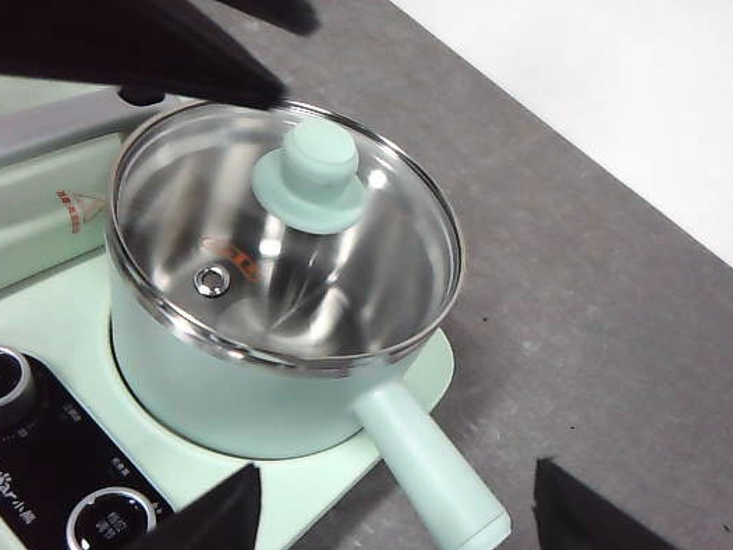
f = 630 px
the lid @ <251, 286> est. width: 15 centimeters
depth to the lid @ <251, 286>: 31 centimeters
